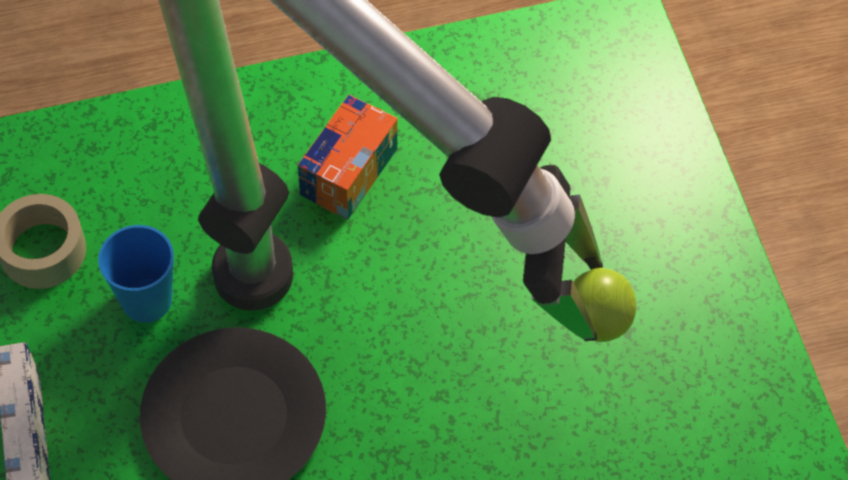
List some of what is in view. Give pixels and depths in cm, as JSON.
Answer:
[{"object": "plate", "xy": [233, 408], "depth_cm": 206.3}]

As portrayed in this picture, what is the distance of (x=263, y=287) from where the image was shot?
6.910 feet

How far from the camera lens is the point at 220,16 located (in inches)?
67.33

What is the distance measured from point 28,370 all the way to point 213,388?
8.51 inches

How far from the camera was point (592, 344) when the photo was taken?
2.116 metres

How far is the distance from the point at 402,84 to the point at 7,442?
0.689 m

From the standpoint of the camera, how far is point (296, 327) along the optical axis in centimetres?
212.0

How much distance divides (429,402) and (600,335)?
355mm

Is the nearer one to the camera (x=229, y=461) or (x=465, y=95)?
(x=465, y=95)

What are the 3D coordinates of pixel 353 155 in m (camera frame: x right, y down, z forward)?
(-0.085, -0.102, 2.155)

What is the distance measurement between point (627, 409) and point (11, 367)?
70.5 cm

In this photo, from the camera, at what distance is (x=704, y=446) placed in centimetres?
205.4

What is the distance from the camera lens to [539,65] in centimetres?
231.2

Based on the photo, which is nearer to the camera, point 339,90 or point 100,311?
point 100,311

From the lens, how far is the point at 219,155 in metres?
1.871

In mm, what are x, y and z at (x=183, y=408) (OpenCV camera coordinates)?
(-278, 195, 2062)

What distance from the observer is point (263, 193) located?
197.4cm

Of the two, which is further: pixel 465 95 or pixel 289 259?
pixel 289 259
